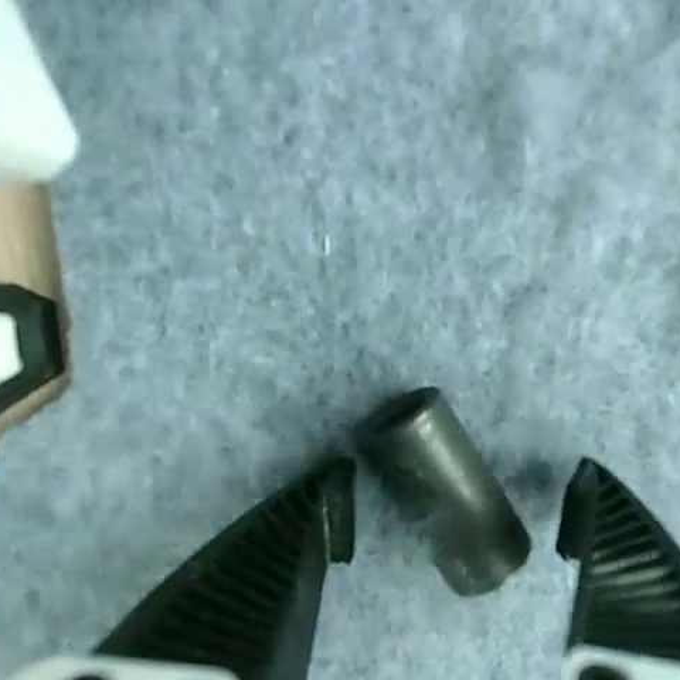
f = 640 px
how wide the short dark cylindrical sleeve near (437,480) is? 17 mm
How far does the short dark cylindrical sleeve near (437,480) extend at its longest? 37 mm
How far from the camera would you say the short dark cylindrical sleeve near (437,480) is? 109 mm
